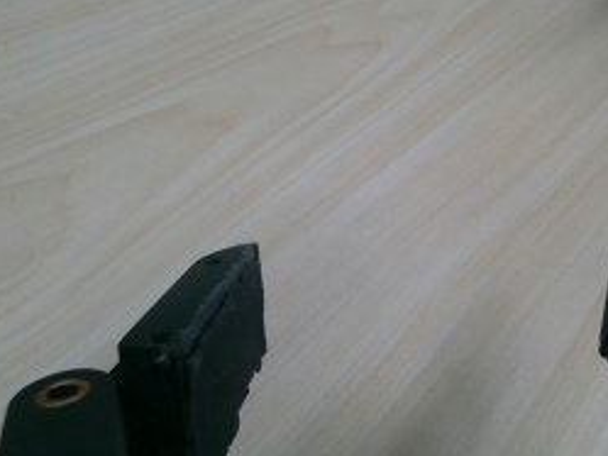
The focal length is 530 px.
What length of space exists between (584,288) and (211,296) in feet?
0.422

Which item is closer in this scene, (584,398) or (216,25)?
(584,398)

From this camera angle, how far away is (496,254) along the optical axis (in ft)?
0.541

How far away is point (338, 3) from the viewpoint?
24.6cm

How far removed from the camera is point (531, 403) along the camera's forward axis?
13.5 centimetres

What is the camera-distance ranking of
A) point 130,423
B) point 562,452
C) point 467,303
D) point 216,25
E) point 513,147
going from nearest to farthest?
point 130,423
point 562,452
point 467,303
point 513,147
point 216,25

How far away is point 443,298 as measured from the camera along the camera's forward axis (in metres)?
0.155

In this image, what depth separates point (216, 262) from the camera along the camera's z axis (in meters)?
0.095

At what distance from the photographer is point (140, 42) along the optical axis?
0.218 m

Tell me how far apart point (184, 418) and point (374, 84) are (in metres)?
0.170

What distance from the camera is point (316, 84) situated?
0.690ft

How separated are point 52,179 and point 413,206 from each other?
0.369 ft

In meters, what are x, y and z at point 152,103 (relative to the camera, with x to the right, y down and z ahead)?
(-0.052, -0.043, 0.198)

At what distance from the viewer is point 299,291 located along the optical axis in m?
0.155

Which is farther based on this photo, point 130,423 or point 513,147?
point 513,147

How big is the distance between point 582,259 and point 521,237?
22mm

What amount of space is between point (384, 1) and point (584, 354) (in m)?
0.185

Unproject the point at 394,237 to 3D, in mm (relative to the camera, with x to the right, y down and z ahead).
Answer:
(29, 3, 167)

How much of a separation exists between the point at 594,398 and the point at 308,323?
0.272ft

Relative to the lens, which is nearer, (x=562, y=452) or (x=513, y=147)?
(x=562, y=452)

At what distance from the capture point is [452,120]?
0.203m

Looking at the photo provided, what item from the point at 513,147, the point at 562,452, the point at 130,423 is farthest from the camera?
the point at 513,147

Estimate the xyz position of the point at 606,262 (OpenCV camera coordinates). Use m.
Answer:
(0.102, 0.011, 0.165)
